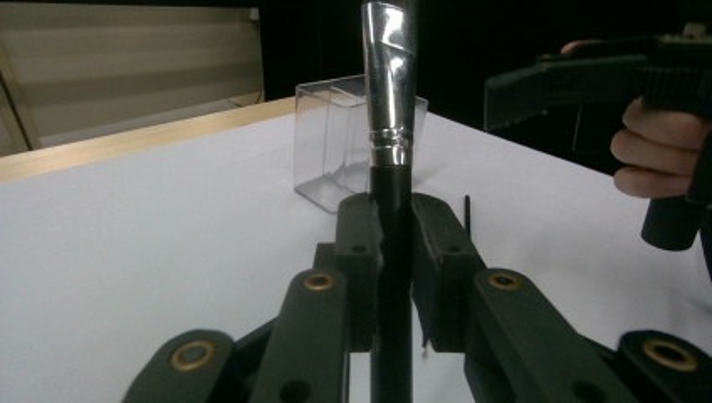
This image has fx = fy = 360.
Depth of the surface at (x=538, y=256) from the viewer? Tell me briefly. The surface at (x=538, y=256) has a depth from the camera of 30.7cm.
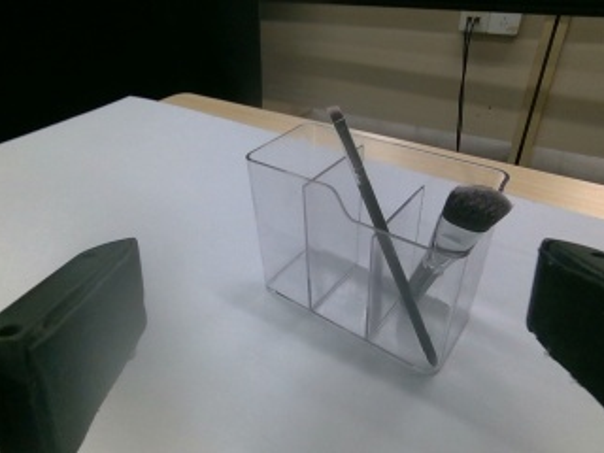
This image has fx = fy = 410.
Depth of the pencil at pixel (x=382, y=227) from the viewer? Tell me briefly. The pencil at pixel (x=382, y=227) has a depth from the camera of 19.9cm.
